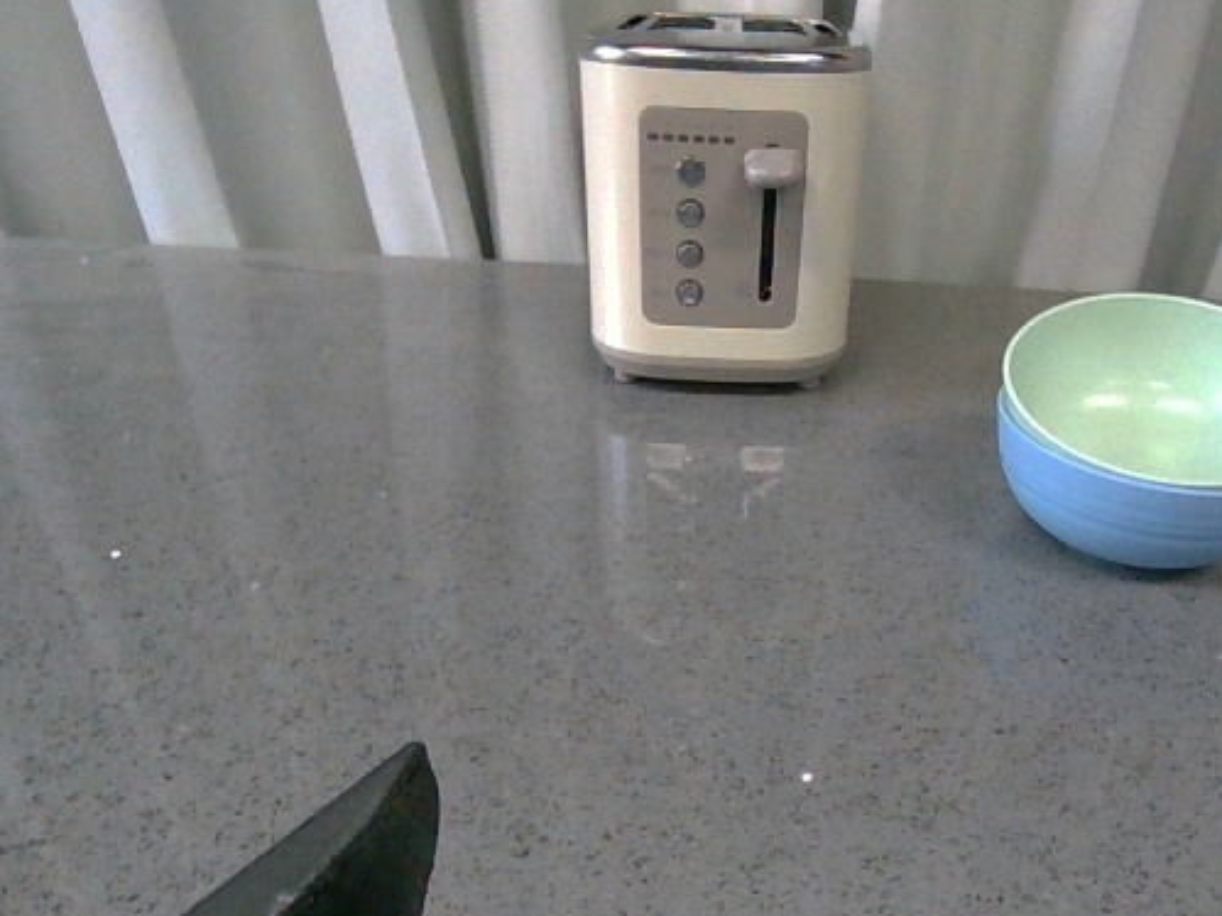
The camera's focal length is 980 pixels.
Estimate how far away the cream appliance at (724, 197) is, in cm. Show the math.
Actual span ≈ 14.1 cm
Edge pixels: (590, 194), (856, 201)
Span in the image = √((856 − 590)² + (201 − 194)²) = 266 px
Depth = focal length × actual span / span in the image = 980 × 14.1 / 266 = 51.9 cm
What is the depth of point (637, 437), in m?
0.527
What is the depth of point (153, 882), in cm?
26.9
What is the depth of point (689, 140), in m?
0.490
